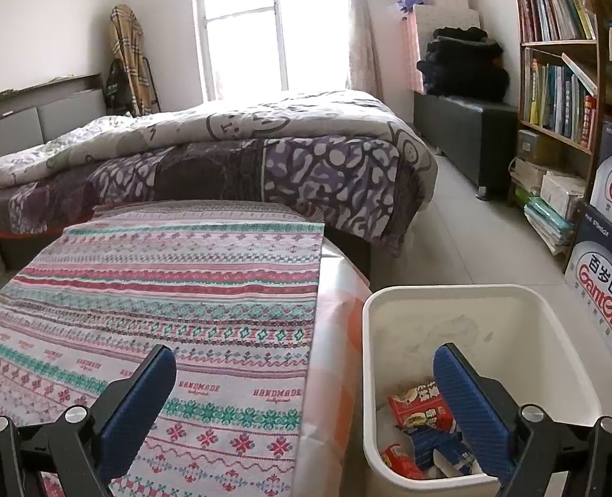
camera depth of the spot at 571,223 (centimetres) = 66.9
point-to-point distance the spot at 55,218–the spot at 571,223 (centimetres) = 154.5
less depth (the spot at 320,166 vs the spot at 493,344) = spot at 493,344
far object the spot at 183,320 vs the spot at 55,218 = spot at 55,218
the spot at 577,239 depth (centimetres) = 63.1
